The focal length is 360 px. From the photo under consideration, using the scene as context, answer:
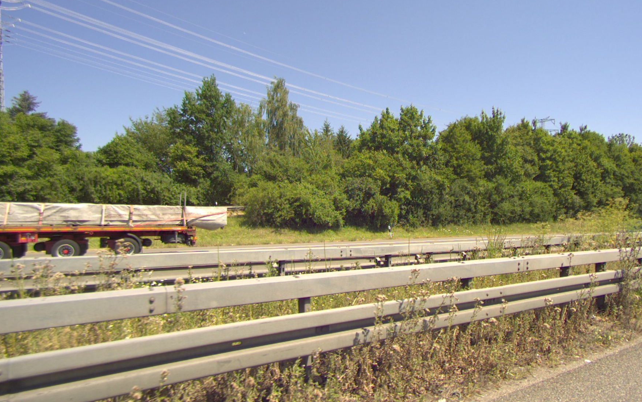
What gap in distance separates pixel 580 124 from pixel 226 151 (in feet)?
194

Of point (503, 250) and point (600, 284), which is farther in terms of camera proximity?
point (503, 250)

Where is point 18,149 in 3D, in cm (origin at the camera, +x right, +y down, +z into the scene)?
(-2716, -440, 3355)

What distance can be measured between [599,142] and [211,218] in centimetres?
7373

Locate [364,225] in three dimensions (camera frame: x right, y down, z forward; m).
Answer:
(3.86, 2.09, 32.05)

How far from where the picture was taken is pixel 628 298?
188 inches

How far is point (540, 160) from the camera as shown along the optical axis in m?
46.6

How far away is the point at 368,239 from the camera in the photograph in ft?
78.6

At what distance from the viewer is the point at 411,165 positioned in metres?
35.5

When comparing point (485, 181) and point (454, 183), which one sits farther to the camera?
point (485, 181)

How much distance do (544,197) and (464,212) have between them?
48.4ft

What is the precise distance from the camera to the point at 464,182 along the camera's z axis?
123ft

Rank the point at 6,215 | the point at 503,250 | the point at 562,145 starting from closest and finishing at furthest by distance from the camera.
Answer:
the point at 503,250 < the point at 6,215 < the point at 562,145

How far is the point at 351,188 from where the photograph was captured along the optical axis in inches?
1230

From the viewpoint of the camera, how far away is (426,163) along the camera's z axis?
3864 cm

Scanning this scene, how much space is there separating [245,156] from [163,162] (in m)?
11.1

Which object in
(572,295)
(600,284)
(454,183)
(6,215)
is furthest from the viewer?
(454,183)

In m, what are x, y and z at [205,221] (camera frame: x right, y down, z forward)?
(-4.80, 0.83, 15.29)

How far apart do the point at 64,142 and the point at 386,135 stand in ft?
111

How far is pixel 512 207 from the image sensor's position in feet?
135

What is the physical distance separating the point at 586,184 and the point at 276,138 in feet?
147

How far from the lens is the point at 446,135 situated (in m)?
41.6
